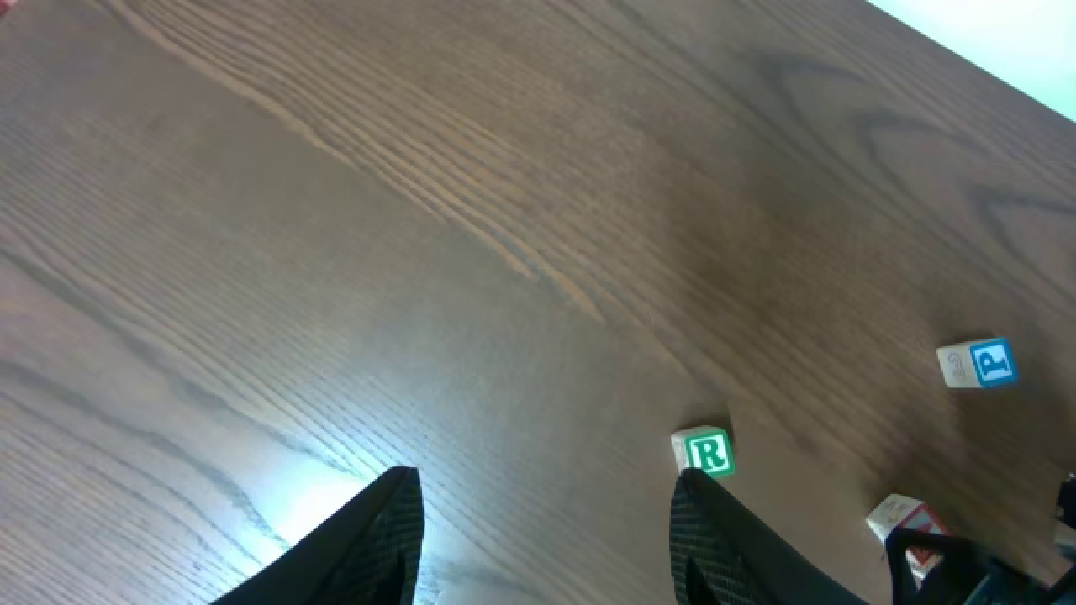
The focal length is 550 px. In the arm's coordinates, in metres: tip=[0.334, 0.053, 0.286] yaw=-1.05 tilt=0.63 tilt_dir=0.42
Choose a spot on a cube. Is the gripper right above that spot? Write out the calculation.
Cube: pixel (977, 362)
Spot straight below the gripper: (510, 420)
Error right in the picture ≈ 0.325 m
Error up in the picture ≈ 0.043 m
Picture right, in the arm's axes = (cos(yaw), sin(yaw)) = (cos(-1.05), sin(-1.05)) = (0.498, -0.867)
Picture up, in the arm's axes = (-sin(yaw), cos(yaw)) = (0.867, 0.498)
Move = error right × picture right + error up × picture up = 0.325 × (0.498, -0.867) + 0.043 × (0.867, 0.498) = (0.199, -0.260) m
Goal = tip + move = (0.334, 0.053) + (0.199, -0.260) = (0.533, -0.207) m
Distance to move = √(0.199² + (-0.260)²) = 0.327 m
Lined up (within 0.02 m)? 0.327 ≥ 0.02, so no
